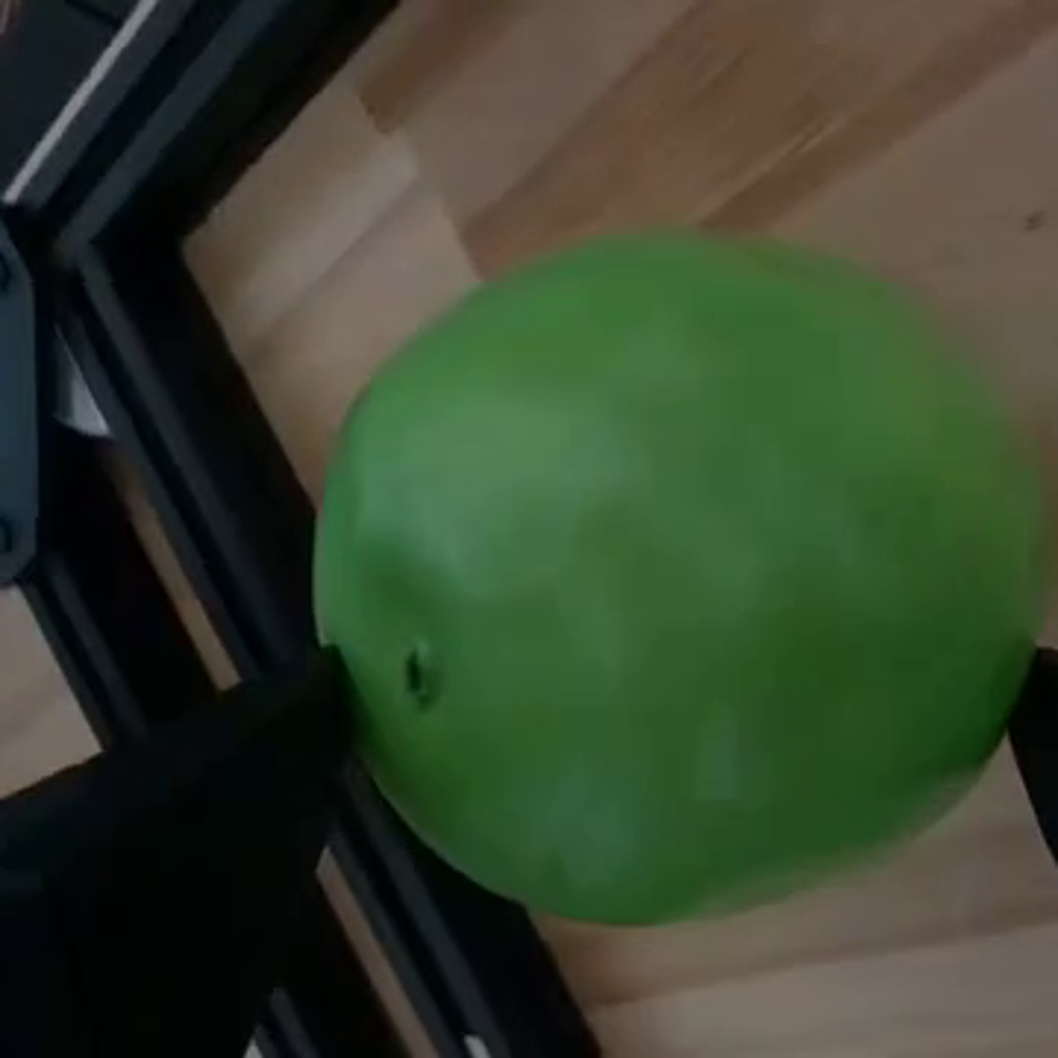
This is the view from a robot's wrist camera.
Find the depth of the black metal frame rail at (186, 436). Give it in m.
It's 0.190 m away.
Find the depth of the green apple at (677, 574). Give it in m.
It's 0.086 m away.
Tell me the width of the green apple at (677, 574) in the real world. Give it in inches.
Something like 2.9 in.
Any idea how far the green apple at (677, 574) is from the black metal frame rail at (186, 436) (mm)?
That's roughly 141 mm.
